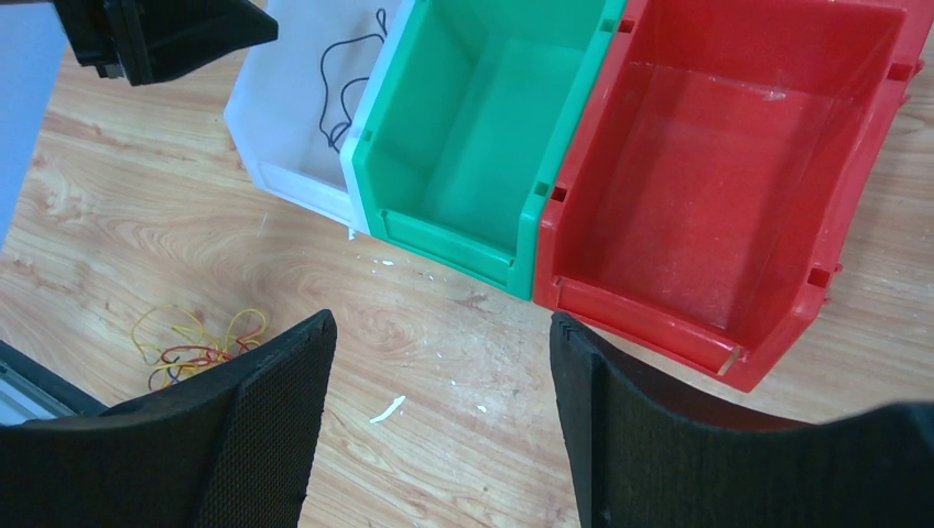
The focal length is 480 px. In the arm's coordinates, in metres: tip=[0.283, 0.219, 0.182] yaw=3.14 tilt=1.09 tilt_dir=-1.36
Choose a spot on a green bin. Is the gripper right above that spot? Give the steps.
Green bin: pixel (474, 131)
Where the gripper would land: (551, 337)
Offset right in the image ≈ -0.049 m
Offset up in the image ≈ 0.146 m
Image right, in the arm's axes = (cos(yaw), sin(yaw)) = (cos(3.14), sin(3.14)) = (-1.000, 0.002)
Image up, in the arm's axes = (-sin(yaw), cos(yaw)) = (-0.002, -1.000)
Move = offset right · image right + offset up · image up = -0.049 · (-1.000, 0.002) + 0.146 · (-0.002, -1.000) = (0.049, -0.146) m
New position = tip + move = (0.283, 0.219) + (0.049, -0.146) = (0.332, 0.073) m
Distance to move = √(0.049² + (-0.146)²) = 0.154 m
Lined up (within 0.02 m)? 0.154 ≥ 0.02, so no
